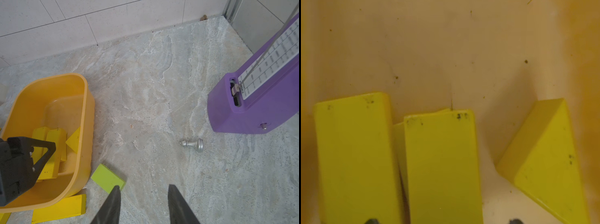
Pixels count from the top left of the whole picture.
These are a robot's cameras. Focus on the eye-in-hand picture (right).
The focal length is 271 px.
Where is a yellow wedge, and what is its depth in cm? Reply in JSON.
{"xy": [546, 173], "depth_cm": 11.4}
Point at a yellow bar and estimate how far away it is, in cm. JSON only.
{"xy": [442, 177], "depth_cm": 10.0}
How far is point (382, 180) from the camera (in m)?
0.103
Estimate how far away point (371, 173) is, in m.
0.104
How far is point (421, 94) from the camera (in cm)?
13.3
